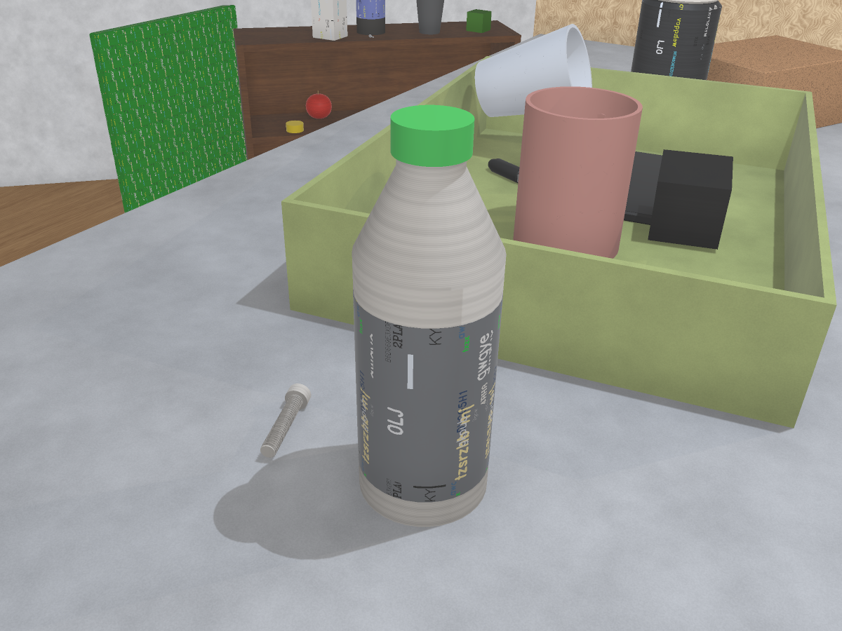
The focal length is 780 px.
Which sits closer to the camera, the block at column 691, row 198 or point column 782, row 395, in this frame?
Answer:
Point column 782, row 395
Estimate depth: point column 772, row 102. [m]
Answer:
0.694 m
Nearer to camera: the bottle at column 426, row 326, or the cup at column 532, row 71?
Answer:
The bottle
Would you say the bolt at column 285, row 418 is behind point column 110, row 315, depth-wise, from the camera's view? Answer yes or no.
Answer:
No
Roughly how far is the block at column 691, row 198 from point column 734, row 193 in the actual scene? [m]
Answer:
0.144 m
